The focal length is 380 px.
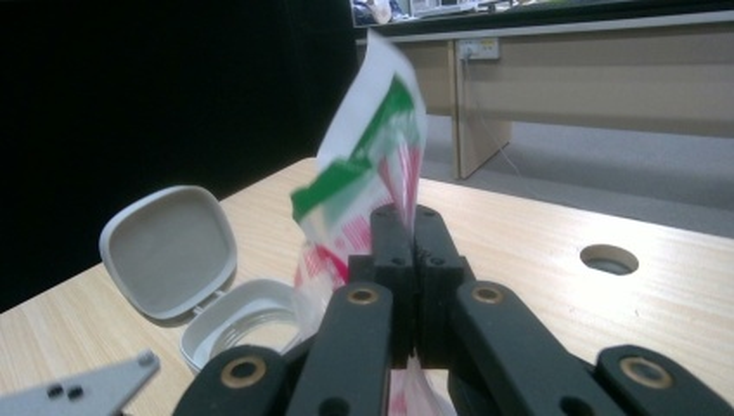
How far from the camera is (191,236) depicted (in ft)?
0.796

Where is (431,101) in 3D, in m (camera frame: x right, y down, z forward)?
(0.319, -0.521, 1.837)

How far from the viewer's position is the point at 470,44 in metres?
1.575

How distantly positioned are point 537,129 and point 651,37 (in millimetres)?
1171

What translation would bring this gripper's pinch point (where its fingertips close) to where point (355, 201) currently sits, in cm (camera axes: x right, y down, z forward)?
(-1.3, -0.9, 2.7)

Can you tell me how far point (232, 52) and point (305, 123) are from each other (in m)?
0.322

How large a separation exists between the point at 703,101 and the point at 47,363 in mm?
1760

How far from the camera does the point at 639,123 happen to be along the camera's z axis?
1.401 meters

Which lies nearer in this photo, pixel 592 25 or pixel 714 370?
pixel 714 370

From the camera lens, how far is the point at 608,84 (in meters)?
1.406

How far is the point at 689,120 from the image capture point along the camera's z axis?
1.295 metres

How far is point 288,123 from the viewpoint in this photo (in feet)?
4.006

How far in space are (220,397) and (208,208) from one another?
0.719ft

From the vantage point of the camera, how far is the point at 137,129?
0.885m

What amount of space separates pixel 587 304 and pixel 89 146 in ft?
3.164

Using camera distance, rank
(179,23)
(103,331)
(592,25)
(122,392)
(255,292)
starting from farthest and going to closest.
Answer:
(592,25), (179,23), (103,331), (255,292), (122,392)

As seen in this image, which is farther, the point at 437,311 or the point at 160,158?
the point at 160,158

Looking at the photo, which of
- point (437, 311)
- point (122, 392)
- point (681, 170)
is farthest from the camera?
point (681, 170)

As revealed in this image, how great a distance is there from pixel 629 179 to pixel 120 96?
2.003m

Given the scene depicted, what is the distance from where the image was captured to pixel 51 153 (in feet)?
2.534

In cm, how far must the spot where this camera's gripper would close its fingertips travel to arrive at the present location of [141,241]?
17.5

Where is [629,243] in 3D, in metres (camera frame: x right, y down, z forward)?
(0.272, 0.036, 0.386)

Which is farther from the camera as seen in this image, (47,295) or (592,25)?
(592,25)

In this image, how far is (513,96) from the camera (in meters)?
1.647

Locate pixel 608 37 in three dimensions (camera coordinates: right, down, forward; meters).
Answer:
(0.862, -0.609, 1.330)

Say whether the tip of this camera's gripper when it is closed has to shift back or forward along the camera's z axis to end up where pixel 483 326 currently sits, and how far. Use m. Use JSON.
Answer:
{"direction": "back", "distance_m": 0.051}

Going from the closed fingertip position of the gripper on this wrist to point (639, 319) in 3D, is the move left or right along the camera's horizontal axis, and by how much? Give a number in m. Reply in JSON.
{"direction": "right", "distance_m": 0.213}
